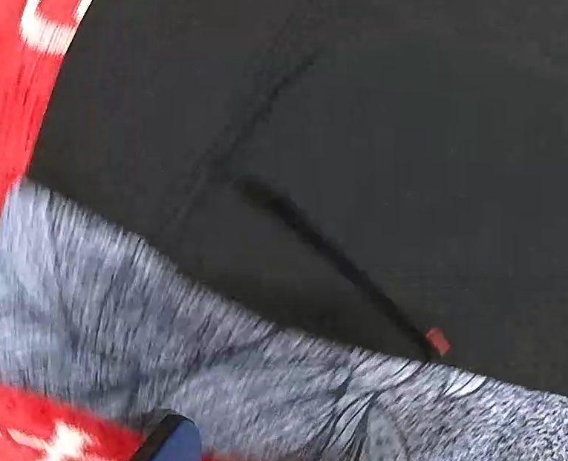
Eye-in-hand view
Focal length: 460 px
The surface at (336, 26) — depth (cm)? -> Looks like 14.8 cm.
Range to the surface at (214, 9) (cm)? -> That's 14.5 cm.
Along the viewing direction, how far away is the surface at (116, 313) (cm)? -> It's 12.0 cm away.
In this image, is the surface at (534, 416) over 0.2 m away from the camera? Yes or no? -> No.
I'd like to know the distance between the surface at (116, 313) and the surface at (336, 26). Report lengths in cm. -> I'd say 11.6 cm.
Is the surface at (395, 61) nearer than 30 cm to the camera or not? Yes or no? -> Yes.
